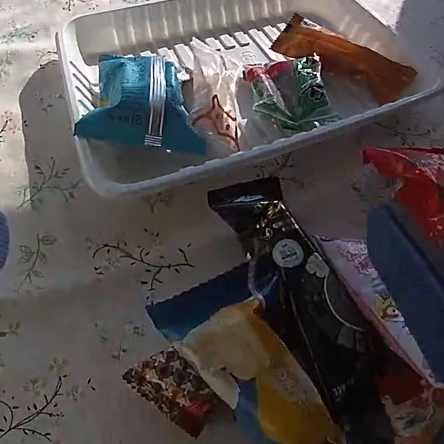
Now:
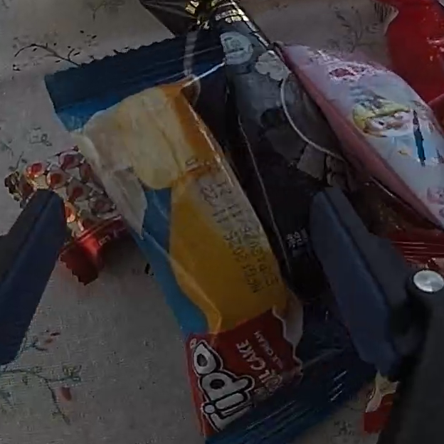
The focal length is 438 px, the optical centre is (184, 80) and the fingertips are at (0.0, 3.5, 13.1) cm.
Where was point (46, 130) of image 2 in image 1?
[137, 324]
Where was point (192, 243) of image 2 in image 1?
[272, 408]
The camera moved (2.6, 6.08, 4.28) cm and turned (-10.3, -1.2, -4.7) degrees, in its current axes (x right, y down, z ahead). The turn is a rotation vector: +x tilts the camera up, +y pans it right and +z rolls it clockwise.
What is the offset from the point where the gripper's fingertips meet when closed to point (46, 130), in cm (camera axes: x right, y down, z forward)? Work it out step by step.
Same point in image 1: (137, 324)
Lens distortion: too large to triangulate
Depth by eye ≈ 16.2 cm
Right of the camera ≈ -5.3 cm
Down from the camera ≈ 1.9 cm
From the fingertips = (right, down, depth) - fingertips = (-5.3, 1.9, 16.2) - (0.0, 3.5, 13.1) = (-5.3, -1.6, 3.1) cm
Between the fingers? no
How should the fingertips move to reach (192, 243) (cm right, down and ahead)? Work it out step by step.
Same point in image 1: (272, 408)
Lens distortion: too large to triangulate
Depth by eye ≈ 9.4 cm
Right of the camera ≈ 0.2 cm
Down from the camera ≈ 3.7 cm
From the fingertips = (right, down, depth) - fingertips = (0.2, 3.7, 9.4) - (0.0, 3.5, 13.1) = (0.2, 0.2, -3.7) cm
Between the fingers? maybe
